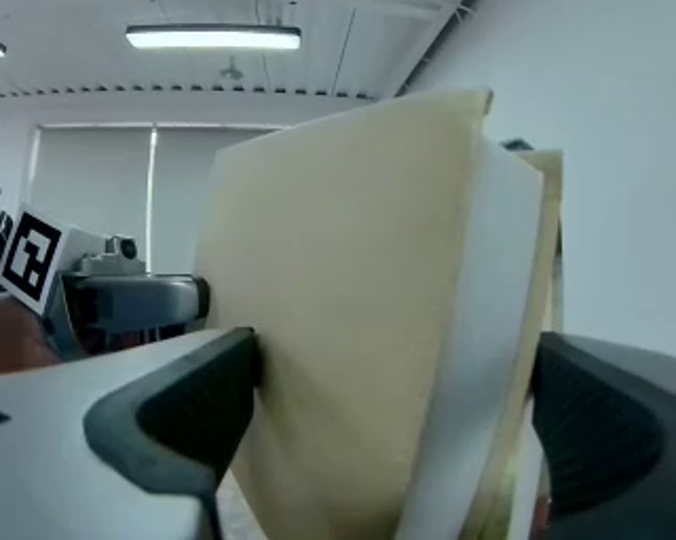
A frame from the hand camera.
- distance camera to the spot at 541,9 (m): 0.915
- the spot at 412,49 z distance from camera (m): 2.022
- farther one between the spot at 132,117 and the spot at 556,106: spot at 132,117
- the spot at 541,9 → the spot at 556,106 length (m): 0.491
